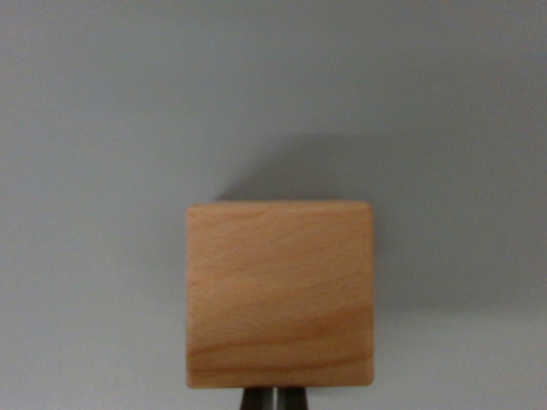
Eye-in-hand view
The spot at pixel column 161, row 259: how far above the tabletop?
Measured up from the tabletop, the spot at pixel column 161, row 259 is at 0 millimetres.
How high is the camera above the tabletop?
The camera is 163 millimetres above the tabletop.
